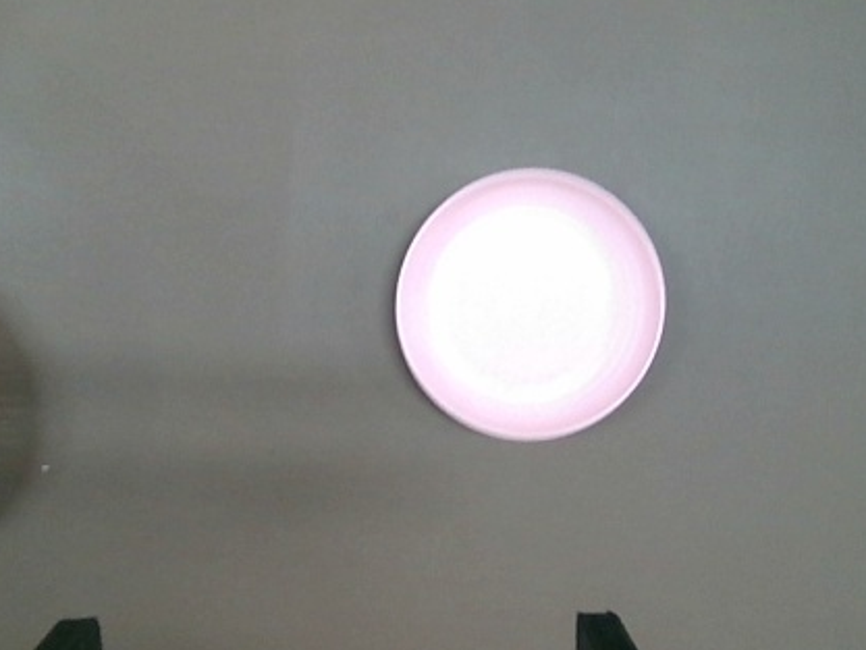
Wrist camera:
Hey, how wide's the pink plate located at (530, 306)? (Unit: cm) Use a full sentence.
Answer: The true width of the pink plate located at (530, 306) is 19.9 cm.
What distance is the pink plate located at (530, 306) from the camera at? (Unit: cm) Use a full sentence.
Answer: The pink plate located at (530, 306) has a depth from the camera of 60.5 cm.
